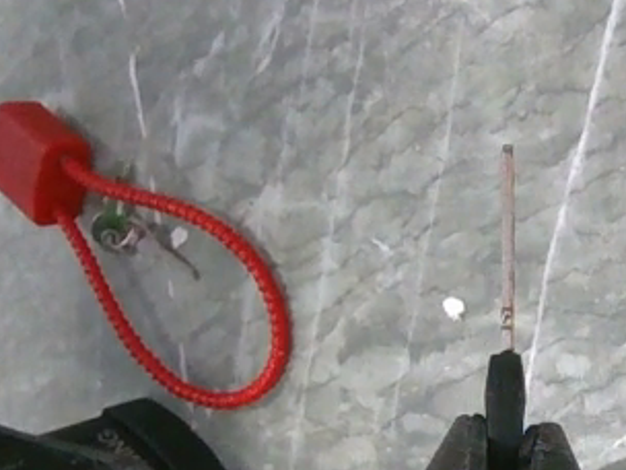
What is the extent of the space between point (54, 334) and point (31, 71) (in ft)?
0.323

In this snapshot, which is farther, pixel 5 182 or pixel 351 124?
pixel 5 182

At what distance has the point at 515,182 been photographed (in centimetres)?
23.5

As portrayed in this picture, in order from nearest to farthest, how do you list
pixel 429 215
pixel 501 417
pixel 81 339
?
1. pixel 501 417
2. pixel 429 215
3. pixel 81 339

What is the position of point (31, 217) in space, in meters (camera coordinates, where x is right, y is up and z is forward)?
(-0.094, 0.005, 0.350)

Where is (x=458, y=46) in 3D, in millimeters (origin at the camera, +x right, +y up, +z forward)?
(39, 51, 244)

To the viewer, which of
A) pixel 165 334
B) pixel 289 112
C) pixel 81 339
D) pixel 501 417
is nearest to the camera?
pixel 501 417

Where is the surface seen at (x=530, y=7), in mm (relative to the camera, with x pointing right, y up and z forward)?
(55, 58, 229)

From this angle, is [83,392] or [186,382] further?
[83,392]

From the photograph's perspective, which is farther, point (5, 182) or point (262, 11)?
point (5, 182)

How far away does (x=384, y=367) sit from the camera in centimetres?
27.1

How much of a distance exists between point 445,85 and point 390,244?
0.160ft

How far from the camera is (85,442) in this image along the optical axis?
1.029 ft

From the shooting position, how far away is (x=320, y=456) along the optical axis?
0.960ft

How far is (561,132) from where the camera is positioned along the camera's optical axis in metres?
0.225

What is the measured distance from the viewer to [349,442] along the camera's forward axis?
11.16 inches

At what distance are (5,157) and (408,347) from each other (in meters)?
0.168

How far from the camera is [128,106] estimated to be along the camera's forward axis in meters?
0.337

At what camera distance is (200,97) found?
312mm

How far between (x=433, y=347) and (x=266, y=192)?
0.249 ft

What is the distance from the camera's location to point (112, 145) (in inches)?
13.55

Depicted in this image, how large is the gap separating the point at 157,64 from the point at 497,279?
145 mm
